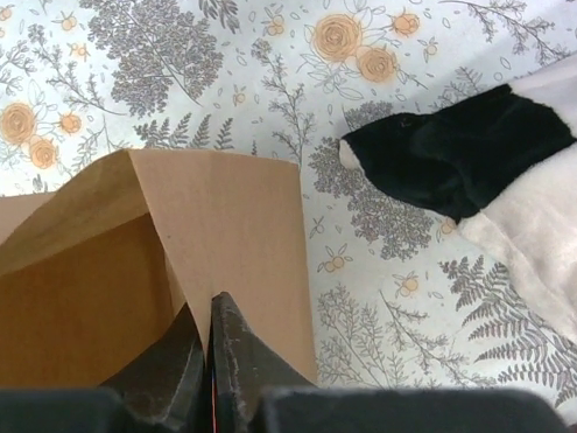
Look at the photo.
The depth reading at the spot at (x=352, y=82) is 43.6 cm.
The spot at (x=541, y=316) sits 39.7 cm from the camera.
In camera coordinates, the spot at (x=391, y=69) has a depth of 43.4 cm.
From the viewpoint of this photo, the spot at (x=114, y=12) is 45.0 cm away.
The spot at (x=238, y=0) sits 44.3 cm from the camera.
